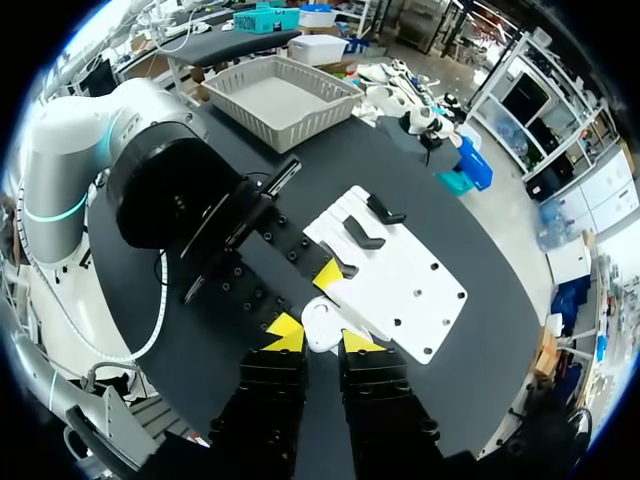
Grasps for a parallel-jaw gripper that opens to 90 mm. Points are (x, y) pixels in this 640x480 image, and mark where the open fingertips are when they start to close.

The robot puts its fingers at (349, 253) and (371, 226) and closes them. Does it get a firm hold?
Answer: Yes

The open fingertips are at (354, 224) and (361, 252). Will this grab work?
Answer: No

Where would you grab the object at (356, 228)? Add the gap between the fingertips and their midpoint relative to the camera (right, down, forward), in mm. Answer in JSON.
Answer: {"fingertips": [[351, 247], [366, 229]], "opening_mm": 41, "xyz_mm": [54, -20, 323]}

